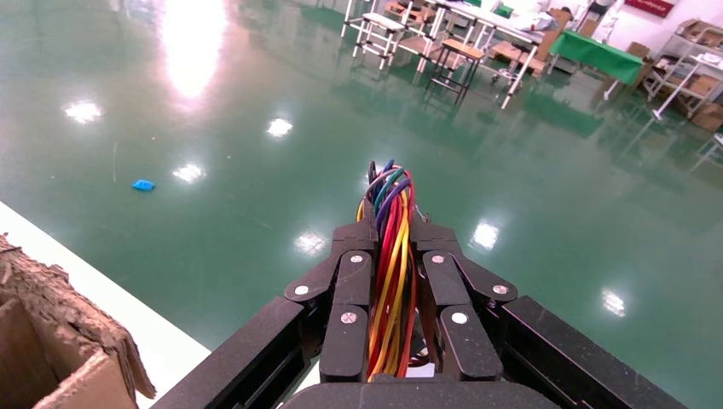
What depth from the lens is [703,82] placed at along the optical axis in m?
5.18

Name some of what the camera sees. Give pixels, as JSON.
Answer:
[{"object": "wires", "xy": [391, 256]}]

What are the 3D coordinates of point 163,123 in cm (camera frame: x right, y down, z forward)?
(-109.3, -46.1, 201.1)

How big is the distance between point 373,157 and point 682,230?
2654 mm

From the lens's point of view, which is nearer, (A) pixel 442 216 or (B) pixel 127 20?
(A) pixel 442 216

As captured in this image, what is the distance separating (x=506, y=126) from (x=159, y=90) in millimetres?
2967

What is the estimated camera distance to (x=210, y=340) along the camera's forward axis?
121.7 cm

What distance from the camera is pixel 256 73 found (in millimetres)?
2817

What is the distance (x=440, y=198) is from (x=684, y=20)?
20.009 feet

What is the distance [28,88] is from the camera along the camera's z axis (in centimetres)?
189.5

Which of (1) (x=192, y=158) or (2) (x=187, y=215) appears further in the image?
(1) (x=192, y=158)

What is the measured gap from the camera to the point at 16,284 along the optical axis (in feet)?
0.84

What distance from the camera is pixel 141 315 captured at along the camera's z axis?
1.841ft

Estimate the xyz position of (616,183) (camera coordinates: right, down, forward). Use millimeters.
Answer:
(2289, -228, 3343)

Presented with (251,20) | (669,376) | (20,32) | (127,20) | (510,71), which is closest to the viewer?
(669,376)

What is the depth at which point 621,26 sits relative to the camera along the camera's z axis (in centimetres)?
589.7

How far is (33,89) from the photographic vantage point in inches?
75.07

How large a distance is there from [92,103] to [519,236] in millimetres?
2500
